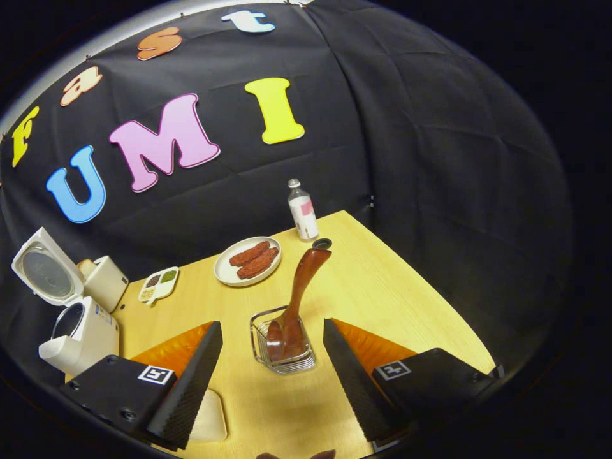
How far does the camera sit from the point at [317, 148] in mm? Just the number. 718
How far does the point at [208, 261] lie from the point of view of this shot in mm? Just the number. 602
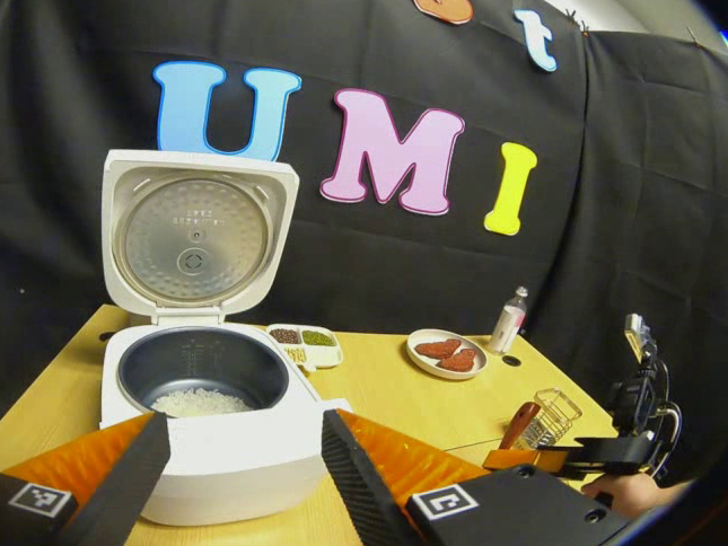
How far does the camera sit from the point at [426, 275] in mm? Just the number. 989
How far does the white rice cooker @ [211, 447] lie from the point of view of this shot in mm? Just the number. 236
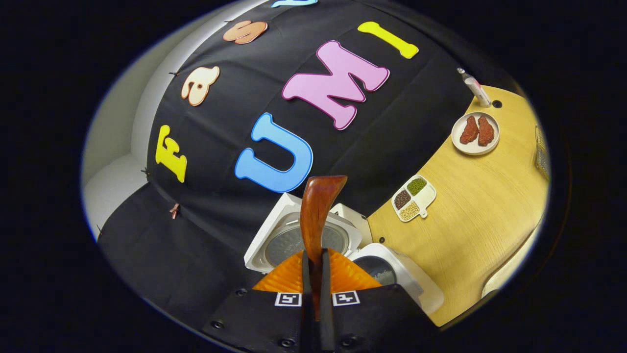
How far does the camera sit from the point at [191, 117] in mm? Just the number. 528
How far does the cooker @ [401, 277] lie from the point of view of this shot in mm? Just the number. 202
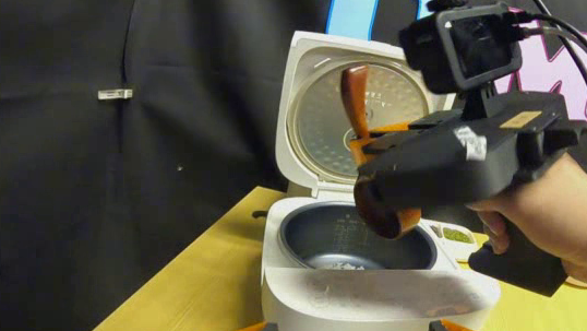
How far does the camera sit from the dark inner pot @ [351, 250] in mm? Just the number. 524
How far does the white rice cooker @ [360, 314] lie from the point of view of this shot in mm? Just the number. 249
